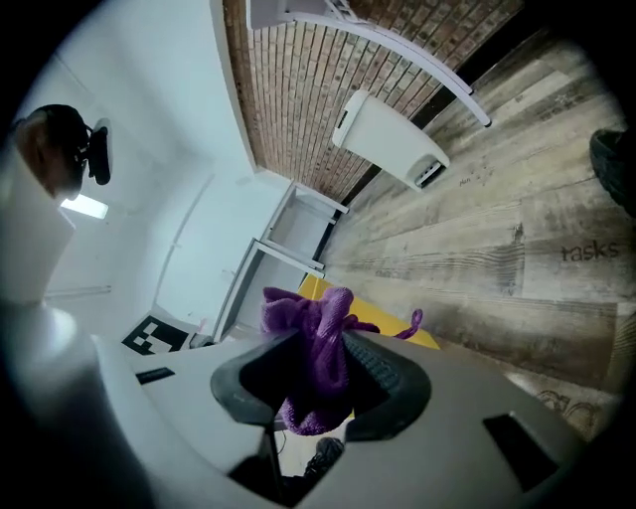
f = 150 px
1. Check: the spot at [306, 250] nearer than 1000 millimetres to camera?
No
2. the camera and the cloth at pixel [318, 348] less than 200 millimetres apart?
Yes
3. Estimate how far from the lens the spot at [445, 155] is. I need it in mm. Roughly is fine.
Approx. 384 millimetres
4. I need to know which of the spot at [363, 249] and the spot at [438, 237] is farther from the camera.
The spot at [363, 249]
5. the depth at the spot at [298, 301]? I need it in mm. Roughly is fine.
Approx. 112 millimetres
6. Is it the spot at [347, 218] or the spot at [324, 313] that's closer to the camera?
The spot at [324, 313]
